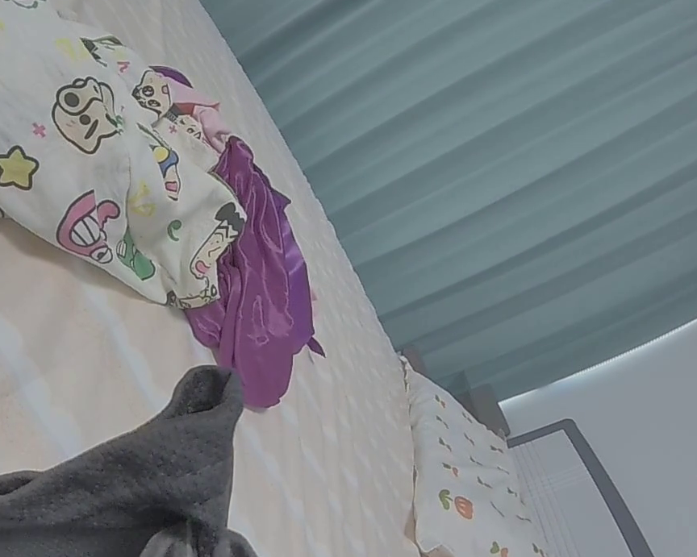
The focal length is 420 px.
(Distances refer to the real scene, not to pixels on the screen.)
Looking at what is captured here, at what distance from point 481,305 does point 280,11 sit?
1.299 m

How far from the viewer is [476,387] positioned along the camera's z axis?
1707 millimetres

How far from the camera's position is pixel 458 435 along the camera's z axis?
1.090 metres

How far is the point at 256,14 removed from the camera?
1.419 meters

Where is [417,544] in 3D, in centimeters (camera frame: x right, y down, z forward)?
(14.4, 44.1, 65.7)

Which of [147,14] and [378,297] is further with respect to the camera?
[378,297]

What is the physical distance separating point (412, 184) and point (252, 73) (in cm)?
71.5

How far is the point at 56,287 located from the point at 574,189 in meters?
1.679

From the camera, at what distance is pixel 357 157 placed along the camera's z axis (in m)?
1.546

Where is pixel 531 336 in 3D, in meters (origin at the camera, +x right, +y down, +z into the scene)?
(0.716, 0.208, 1.654)

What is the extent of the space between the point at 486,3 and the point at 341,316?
1304 mm

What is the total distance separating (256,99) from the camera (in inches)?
44.78

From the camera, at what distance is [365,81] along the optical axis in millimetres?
1490

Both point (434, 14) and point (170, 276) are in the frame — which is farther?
point (434, 14)

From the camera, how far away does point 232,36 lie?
1438 millimetres

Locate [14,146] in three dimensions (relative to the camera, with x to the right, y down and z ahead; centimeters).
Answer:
(-15.1, -6.9, 15.2)

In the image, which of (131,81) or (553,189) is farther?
(553,189)

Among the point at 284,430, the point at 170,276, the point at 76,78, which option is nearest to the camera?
the point at 76,78

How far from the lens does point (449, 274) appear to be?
1622 mm

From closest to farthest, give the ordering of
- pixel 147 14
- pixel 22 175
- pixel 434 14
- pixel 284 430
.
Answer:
pixel 22 175 < pixel 284 430 < pixel 147 14 < pixel 434 14

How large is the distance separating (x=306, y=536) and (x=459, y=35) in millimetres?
1607

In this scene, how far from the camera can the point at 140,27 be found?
517mm

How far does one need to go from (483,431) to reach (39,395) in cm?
128.5
